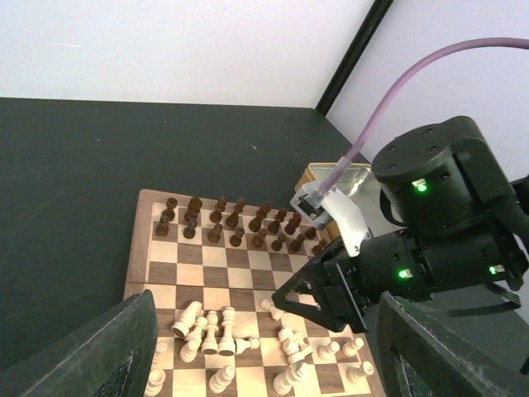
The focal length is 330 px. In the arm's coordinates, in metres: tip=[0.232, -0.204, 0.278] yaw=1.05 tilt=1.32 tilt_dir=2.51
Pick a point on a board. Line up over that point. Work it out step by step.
Board: at (184, 270)
Spot straight below the gripper: below the image
Gap right in the image ≈ -0.007 m
Gap up in the image ≈ 0.178 m
Image right, in the arm's axes = (cos(yaw), sin(yaw)) = (cos(1.05), sin(1.05)) = (0.498, 0.867)
Image up, in the arm's axes = (-sin(yaw), cos(yaw)) = (-0.867, 0.498)
Move = gap right · image right + gap up · image up = -0.007 · (0.498, 0.867) + 0.178 · (-0.867, 0.498) = (-0.158, 0.083) m
New position = tip + move = (0.232, -0.204) + (-0.158, 0.083) = (0.074, -0.121) m
Distance to move = √((-0.158)² + 0.083²) = 0.178 m
Lined up before moving (within 0.02 m)? 0.178 ≥ 0.02, so no
